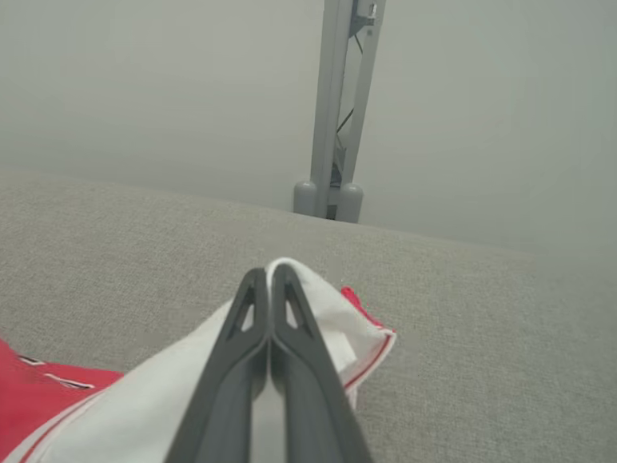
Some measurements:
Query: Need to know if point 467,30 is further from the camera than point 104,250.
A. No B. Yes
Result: B. Yes
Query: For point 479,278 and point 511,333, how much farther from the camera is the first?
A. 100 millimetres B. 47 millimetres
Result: B. 47 millimetres
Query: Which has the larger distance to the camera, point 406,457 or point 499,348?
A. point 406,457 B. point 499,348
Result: B. point 499,348
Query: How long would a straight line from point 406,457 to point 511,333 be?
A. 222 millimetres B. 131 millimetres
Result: B. 131 millimetres
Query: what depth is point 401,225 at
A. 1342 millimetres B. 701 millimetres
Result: B. 701 millimetres
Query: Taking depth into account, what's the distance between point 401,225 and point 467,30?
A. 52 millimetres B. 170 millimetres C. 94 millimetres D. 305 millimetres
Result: D. 305 millimetres
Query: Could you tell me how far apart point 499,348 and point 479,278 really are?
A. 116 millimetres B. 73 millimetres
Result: B. 73 millimetres
